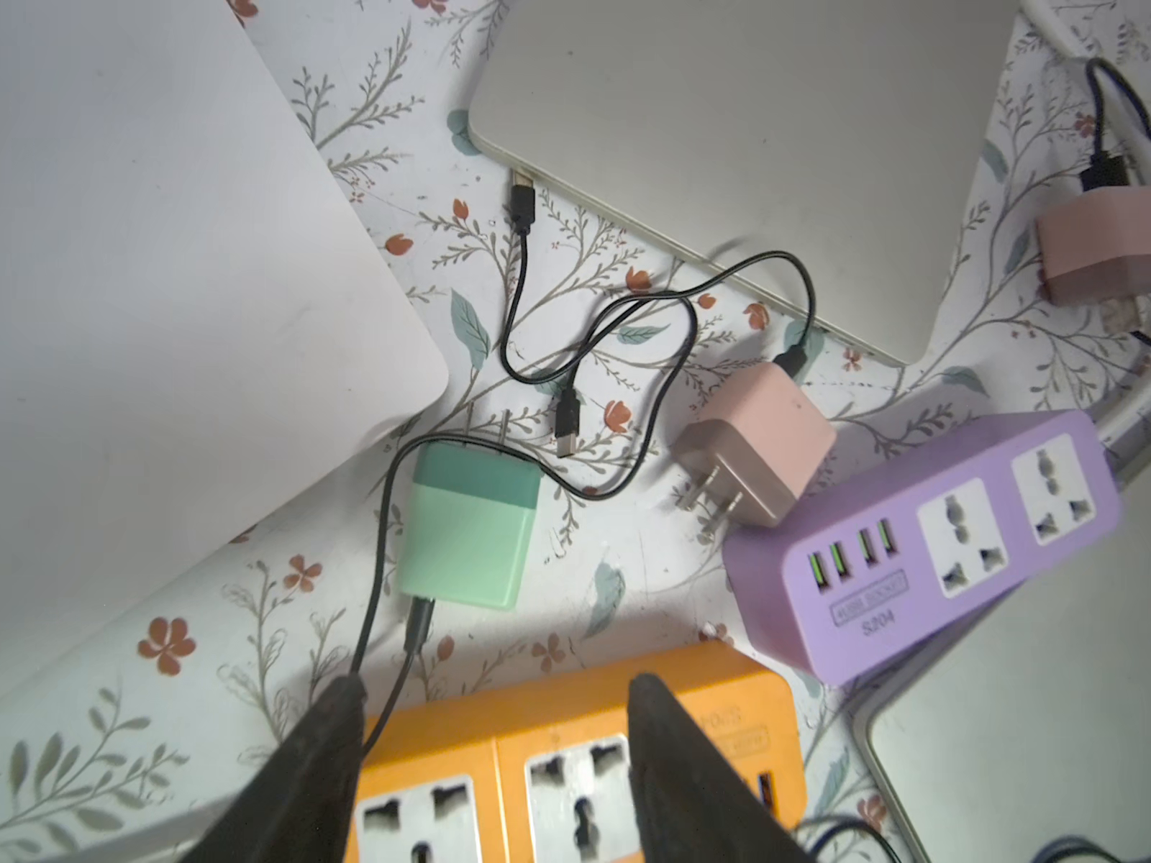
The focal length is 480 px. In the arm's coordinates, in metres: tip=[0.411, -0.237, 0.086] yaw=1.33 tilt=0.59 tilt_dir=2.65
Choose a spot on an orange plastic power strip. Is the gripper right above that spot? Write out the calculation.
Orange plastic power strip: pixel (560, 699)
Spot straight below the gripper: (471, 606)
Offset right in the picture: about 0.028 m
Offset up in the picture: about -0.026 m
Picture right, in the arm's axes = (cos(yaw), sin(yaw)) = (cos(1.33), sin(1.33)) = (0.238, 0.971)
Picture up, in the arm's axes = (-sin(yaw), cos(yaw)) = (-0.971, 0.238)
Move = offset right * picture right + offset up * picture up = 0.028 * (0.238, 0.971) + (-0.026) * (-0.971, 0.238) = (0.032, 0.021) m
New position = tip + move = (0.411, -0.237) + (0.032, 0.021) = (0.443, -0.216) m
Distance to move = sqrt(0.032^2 + 0.021^2) = 0.038 m
Lined up (within 0.02 m)? 0.038 >= 0.02, so no
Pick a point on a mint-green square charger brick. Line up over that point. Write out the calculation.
Mint-green square charger brick: pixel (467, 545)
Spot straight below the gripper: (471, 606)
Offset right in the picture: about -0.003 m
Offset up in the picture: about 0.022 m
Picture right, in the arm's axes = (cos(yaw), sin(yaw)) = (cos(1.33), sin(1.33)) = (0.238, 0.971)
Picture up, in the arm's axes = (-sin(yaw), cos(yaw)) = (-0.971, 0.238)
Move = offset right * picture right + offset up * picture up = -0.003 * (0.238, 0.971) + 0.022 * (-0.971, 0.238) = (-0.022, 0.002) m
New position = tip + move = (0.411, -0.237) + (-0.022, 0.002) = (0.389, -0.235) m
Distance to move = sqrt((-0.022)^2 + 0.002^2) = 0.022 m
Lined up to begin with (within 0.02 m)? 0.022 >= 0.02, so no
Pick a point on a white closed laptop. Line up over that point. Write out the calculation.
White closed laptop: pixel (73, 261)
Spot straight below the gripper: (471, 606)
Offset right in the picture: about -0.120 m
Offset up in the picture: about 0.101 m
Picture right, in the arm's axes = (cos(yaw), sin(yaw)) = (cos(1.33), sin(1.33)) = (0.238, 0.971)
Picture up, in the arm's axes = (-sin(yaw), cos(yaw)) = (-0.971, 0.238)
Move = offset right * picture right + offset up * picture up = -0.120 * (0.238, 0.971) + 0.101 * (-0.971, 0.238) = (-0.127, -0.092) m
New position = tip + move = (0.411, -0.237) + (-0.127, -0.092) = (0.284, -0.329) m
Distance to move = sqrt((-0.127)^2 + (-0.092)^2) = 0.157 m
Lined up to begin with (within 0.02 m)? 0.157 >= 0.02, so no
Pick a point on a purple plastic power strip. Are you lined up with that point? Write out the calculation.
Purple plastic power strip: pixel (919, 545)
Spot straight below the gripper: (471, 606)
Offset right in the picture: about 0.161 m
Offset up in the picture: about 0.019 m
Picture right, in the arm's axes = (cos(yaw), sin(yaw)) = (cos(1.33), sin(1.33)) = (0.238, 0.971)
Picture up, in the arm's axes = (-sin(yaw), cos(yaw)) = (-0.971, 0.238)
Move = offset right * picture right + offset up * picture up = 0.161 * (0.238, 0.971) + 0.019 * (-0.971, 0.238) = (0.020, 0.161) m
New position = tip + move = (0.411, -0.237) + (0.020, 0.161) = (0.431, -0.076) m
Distance to move = sqrt(0.020^2 + 0.161^2) = 0.162 m
Lined up (within 0.02 m)? 0.162 >= 0.02, so no
